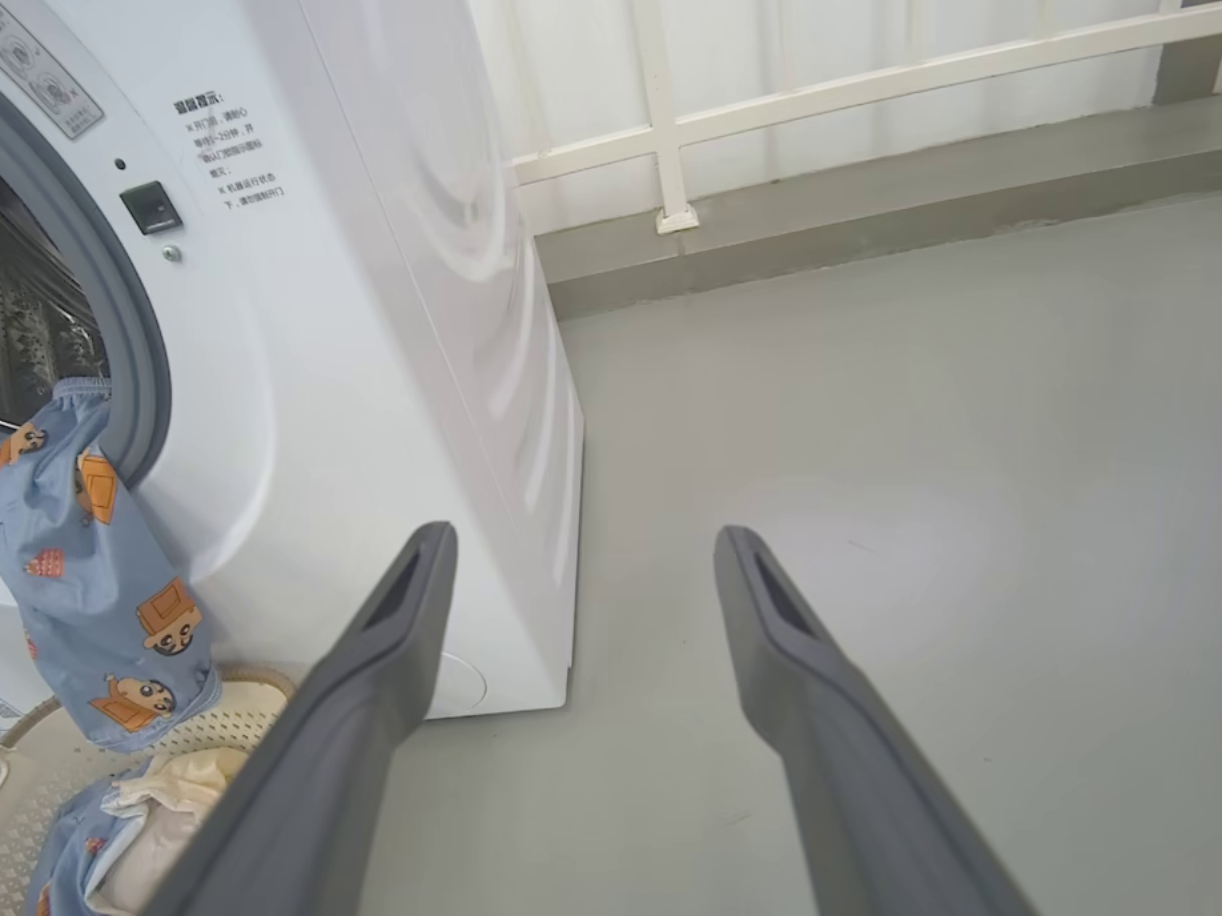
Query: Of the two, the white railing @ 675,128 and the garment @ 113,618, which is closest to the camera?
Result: The garment is nearer the lens.
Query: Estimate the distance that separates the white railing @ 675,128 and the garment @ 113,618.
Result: I get 979 mm.
